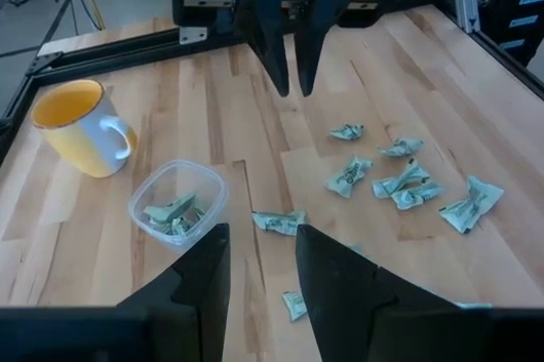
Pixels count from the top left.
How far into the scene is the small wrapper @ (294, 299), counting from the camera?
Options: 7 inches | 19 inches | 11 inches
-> 11 inches
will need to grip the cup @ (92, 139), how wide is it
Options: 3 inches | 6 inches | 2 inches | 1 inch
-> 3 inches
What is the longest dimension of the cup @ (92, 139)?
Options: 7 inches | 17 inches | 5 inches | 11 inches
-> 5 inches
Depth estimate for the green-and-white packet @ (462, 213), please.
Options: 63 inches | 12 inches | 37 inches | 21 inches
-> 12 inches
